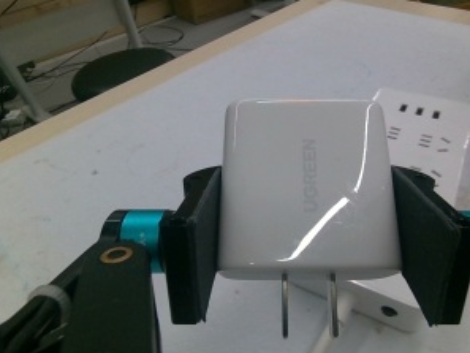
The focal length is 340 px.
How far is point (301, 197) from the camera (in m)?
0.094
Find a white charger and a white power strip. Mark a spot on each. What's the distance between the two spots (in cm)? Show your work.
White charger: at (309, 219), depth ≈ 9.2 cm
White power strip: at (428, 122), depth ≈ 29.1 cm
Offset across the image ≈ 13.8 cm
Depth offset = 29.1 - 9.2 = 19.9 cm
Distance = √(offset across the image² + depth offset²) = √(13.8² + 19.9²) = 24.2 cm
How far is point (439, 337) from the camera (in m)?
0.195
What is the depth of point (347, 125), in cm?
10.2
